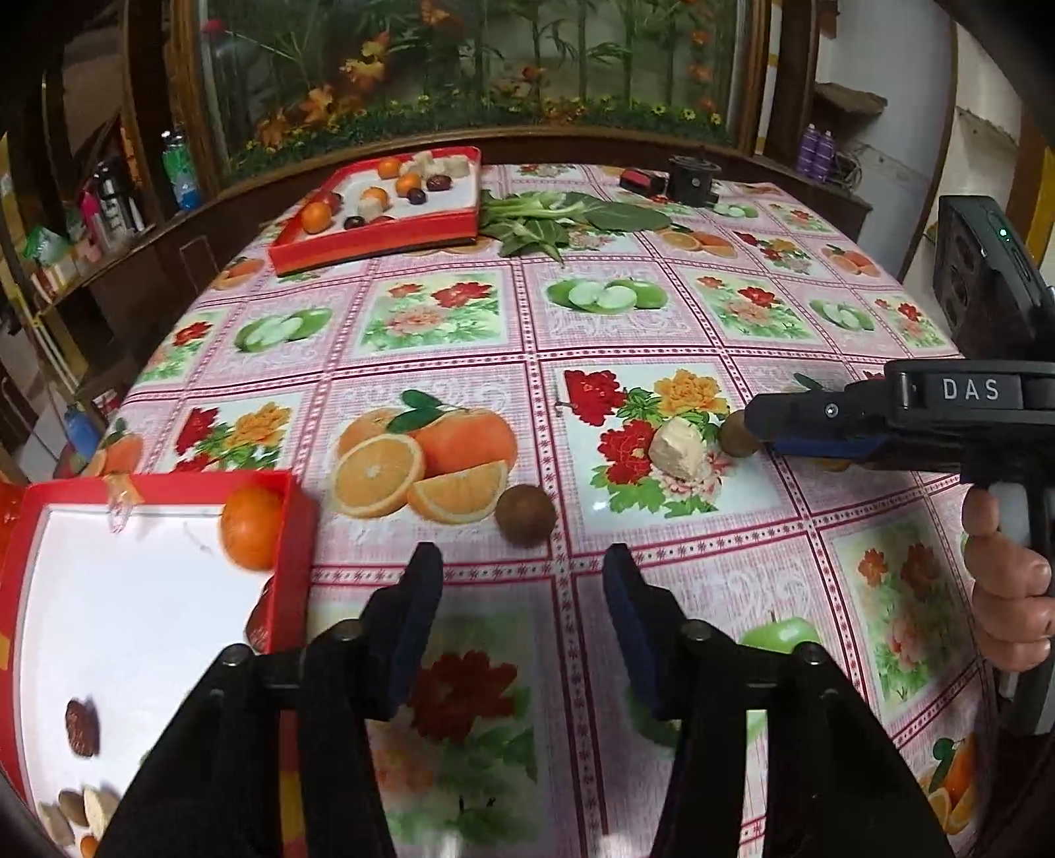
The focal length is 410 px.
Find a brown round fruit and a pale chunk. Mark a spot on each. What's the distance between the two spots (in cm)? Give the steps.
Brown round fruit: pixel (526, 515), depth: about 14.6 cm
Pale chunk: pixel (680, 448), depth: about 16.0 cm
Difference in the image plane: about 6.9 cm
Depth difference = 16.0 - 14.6 = 1.4 cm
Distance = sqrt(difference in the image plane^2 + depth difference^2) = sqrt(6.9^2 + 1.4^2) = 7.0 cm
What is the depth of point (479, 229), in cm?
32.5
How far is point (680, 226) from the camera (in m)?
0.37
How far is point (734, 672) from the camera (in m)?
0.06
